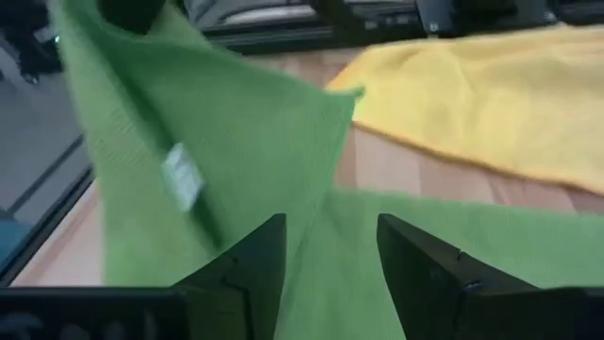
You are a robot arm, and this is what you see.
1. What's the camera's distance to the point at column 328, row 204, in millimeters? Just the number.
213
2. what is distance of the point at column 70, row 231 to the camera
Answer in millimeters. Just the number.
233
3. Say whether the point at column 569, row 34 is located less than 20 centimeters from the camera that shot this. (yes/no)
no
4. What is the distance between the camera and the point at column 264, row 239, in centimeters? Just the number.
8.1
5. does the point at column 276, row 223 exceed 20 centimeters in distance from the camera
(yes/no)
no
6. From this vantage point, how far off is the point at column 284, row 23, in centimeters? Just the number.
39.3
